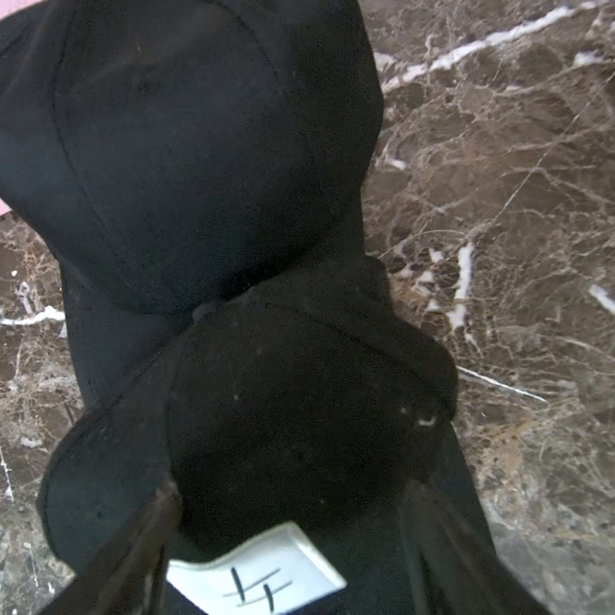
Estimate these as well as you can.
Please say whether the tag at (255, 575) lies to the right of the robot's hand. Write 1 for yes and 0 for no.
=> 0
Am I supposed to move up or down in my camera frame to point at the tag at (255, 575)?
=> down
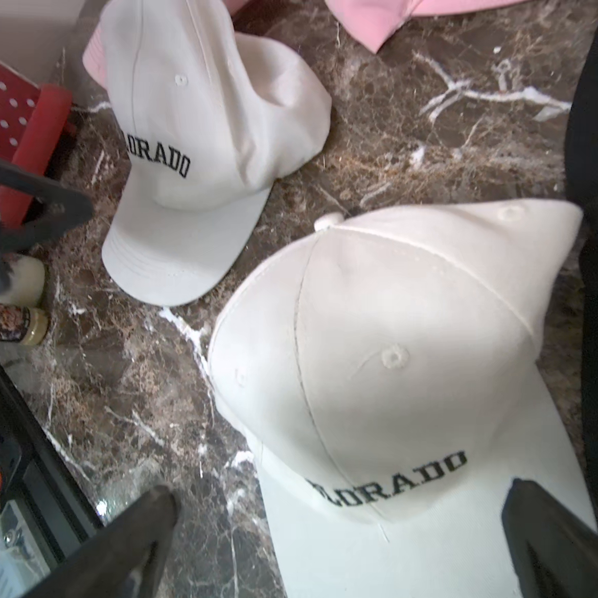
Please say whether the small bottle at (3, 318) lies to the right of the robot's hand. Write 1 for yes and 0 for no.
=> 0
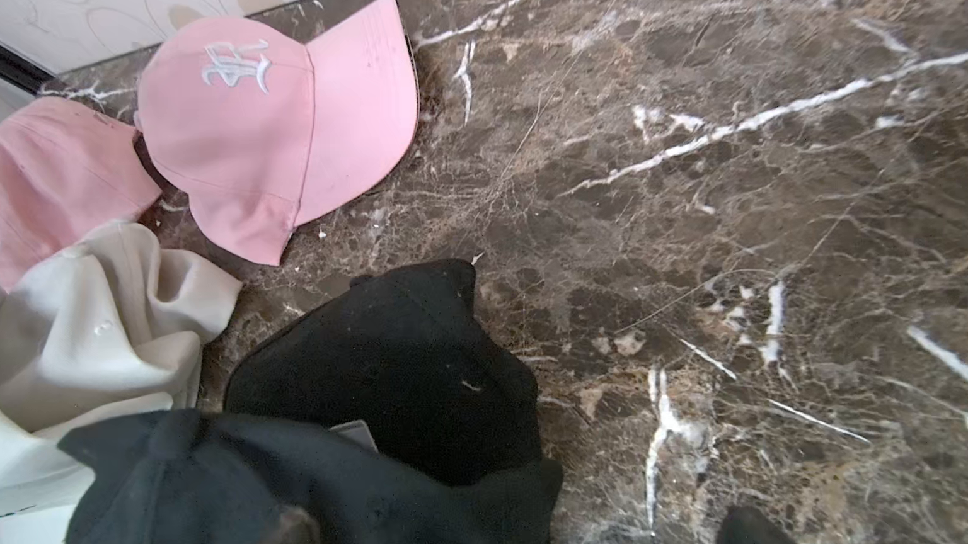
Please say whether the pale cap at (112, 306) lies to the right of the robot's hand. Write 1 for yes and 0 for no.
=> 0
